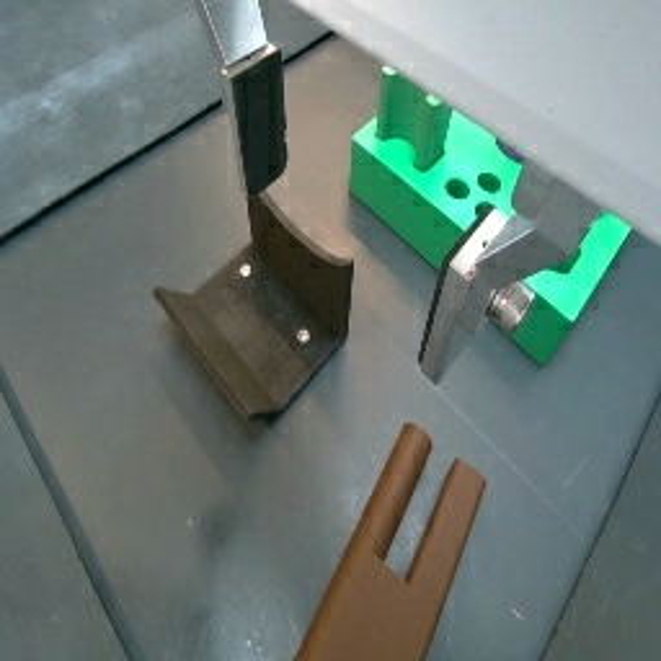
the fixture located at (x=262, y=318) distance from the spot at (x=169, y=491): 126 millimetres
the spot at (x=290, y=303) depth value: 354 millimetres
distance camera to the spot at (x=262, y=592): 261 millimetres
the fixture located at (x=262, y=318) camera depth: 347 millimetres
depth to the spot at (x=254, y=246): 382 millimetres
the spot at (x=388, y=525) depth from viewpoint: 261 millimetres
